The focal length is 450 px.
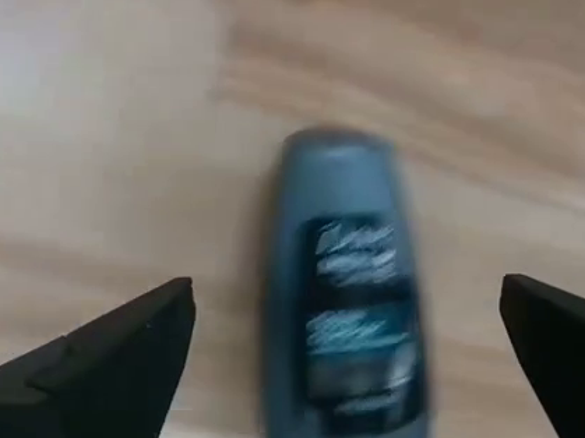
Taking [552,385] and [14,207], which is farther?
[14,207]

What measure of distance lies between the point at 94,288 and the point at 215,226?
1.61 inches

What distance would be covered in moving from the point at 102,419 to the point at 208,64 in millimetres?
88

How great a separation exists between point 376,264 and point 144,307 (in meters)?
0.06

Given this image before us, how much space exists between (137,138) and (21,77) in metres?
0.03

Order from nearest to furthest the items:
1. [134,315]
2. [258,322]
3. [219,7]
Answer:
[134,315] < [219,7] < [258,322]

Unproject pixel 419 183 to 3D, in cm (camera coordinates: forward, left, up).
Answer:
(13.2, -3.8, 1.1)

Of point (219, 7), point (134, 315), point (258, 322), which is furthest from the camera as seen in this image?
point (258, 322)

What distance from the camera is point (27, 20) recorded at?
116 millimetres

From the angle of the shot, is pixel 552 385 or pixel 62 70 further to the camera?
pixel 62 70

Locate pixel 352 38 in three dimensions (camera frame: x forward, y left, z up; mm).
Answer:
(120, -16, 49)

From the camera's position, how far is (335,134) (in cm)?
12.7

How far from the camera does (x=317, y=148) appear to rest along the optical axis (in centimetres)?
12.6

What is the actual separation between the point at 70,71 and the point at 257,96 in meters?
0.05

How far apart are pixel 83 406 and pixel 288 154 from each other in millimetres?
82

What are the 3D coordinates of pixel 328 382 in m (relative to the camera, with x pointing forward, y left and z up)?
(0.126, -0.010, -0.046)

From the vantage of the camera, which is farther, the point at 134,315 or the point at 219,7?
the point at 219,7

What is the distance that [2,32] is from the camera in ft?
0.38

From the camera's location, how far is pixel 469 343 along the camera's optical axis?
14.8cm

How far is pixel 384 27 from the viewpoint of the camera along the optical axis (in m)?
0.12

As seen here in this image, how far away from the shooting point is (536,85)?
4.95 inches

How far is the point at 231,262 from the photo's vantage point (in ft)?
0.45

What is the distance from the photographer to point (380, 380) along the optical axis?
0.13 m
